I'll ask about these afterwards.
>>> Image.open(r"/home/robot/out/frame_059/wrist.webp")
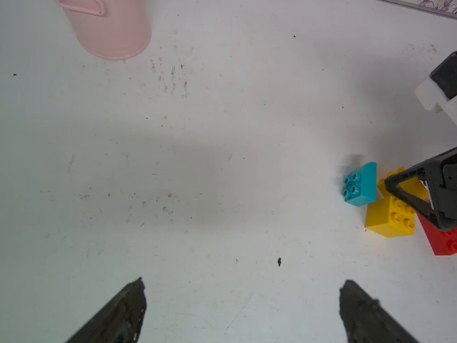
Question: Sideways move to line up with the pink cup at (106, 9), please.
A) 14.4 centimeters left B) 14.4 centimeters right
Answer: A

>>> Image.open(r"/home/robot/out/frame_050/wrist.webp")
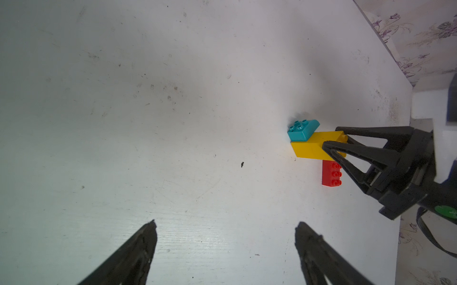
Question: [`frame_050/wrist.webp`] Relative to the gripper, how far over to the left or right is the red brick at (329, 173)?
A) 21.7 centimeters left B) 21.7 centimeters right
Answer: B

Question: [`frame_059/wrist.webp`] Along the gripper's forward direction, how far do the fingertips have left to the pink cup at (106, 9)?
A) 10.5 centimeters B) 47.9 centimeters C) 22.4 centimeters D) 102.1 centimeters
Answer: C

